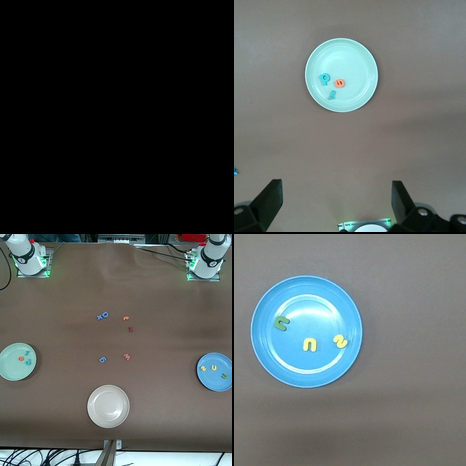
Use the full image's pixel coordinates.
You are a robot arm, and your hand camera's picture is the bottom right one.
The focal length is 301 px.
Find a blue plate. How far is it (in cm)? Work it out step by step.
Position in the image: (308, 297)
Endpoints: (250, 332), (362, 332)
Size in pixels = 362 - 250 = 112 px
Physical size ~ 19.9 cm
Distance = focal length * physical size / size in pixels = 301 * 19.9 / 112 = 53.5 cm
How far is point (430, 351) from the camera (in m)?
0.554
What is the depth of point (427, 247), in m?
0.531
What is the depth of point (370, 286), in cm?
54.2
